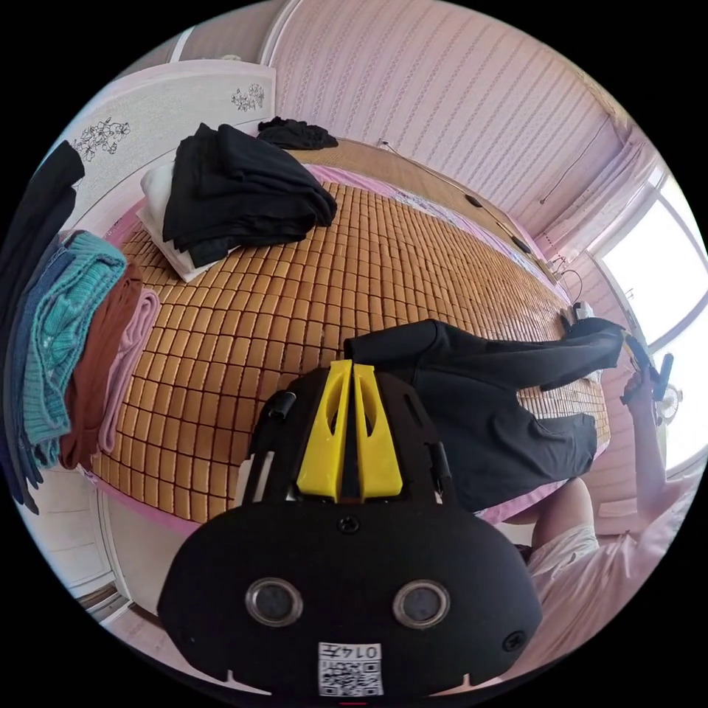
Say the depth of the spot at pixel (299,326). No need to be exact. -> 12 inches
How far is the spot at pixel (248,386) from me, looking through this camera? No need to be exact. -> 9 inches
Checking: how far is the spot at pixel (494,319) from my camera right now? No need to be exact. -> 19 inches
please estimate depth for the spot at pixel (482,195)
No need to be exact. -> 51 inches
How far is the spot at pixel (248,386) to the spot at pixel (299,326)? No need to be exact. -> 4 inches
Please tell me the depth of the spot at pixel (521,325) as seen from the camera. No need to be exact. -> 21 inches
